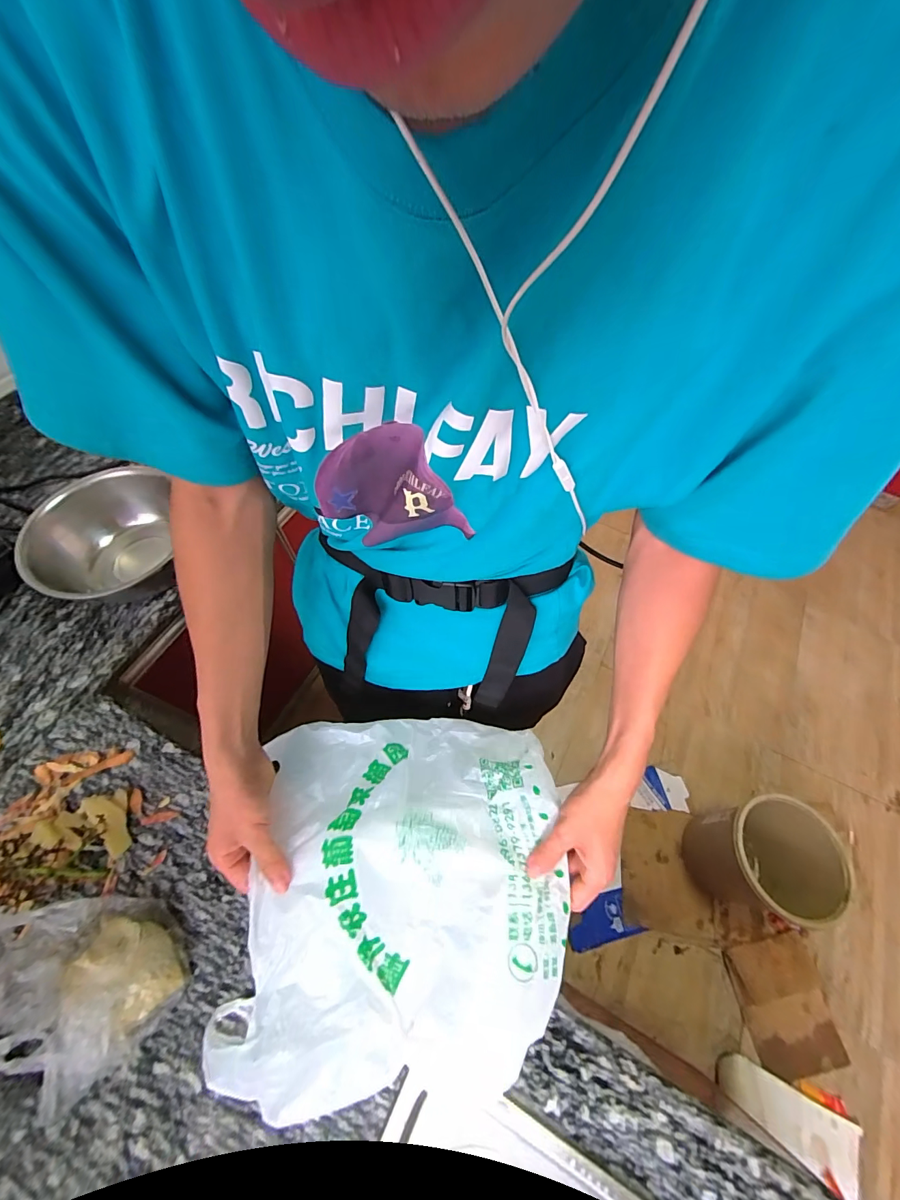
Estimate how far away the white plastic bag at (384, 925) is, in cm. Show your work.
Edge pixels: (315, 723), (315, 1121)
Real size ≈ 39.1 cm
Size in pixels = 1121 - 723 = 398 px
Focal length ≈ 430 px
Depth = focal length · real size / size in pixels = 430 · 39.1 / 398 = 42.2 cm
